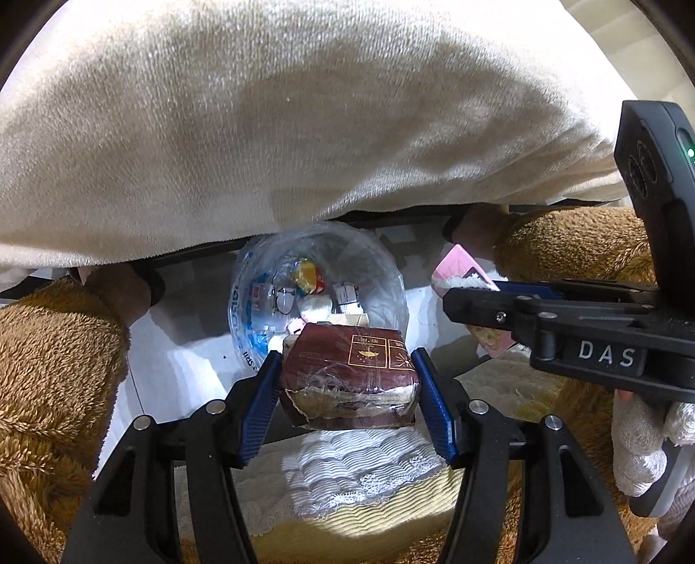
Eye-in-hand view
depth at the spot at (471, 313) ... 12.2 centimeters
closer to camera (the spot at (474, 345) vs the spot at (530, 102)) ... the spot at (530, 102)
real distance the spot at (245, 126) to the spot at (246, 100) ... 1.2 centimeters
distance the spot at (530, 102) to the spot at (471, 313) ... 11.5 centimeters
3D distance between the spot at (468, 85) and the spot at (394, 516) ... 30.7 centimeters
